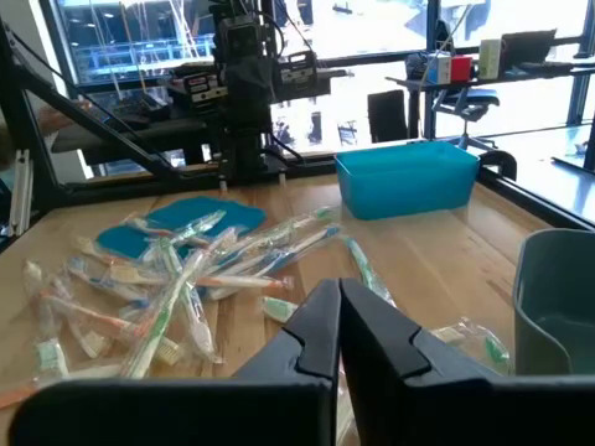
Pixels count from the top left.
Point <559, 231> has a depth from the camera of 0.308 m.
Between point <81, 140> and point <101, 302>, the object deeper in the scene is point <81, 140>.
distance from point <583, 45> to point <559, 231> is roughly 4.656 m
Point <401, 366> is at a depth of 0.060 m.
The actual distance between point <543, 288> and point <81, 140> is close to 0.952 m.
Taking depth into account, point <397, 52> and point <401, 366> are 3.961 m apart.
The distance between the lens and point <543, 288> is 0.318 m.
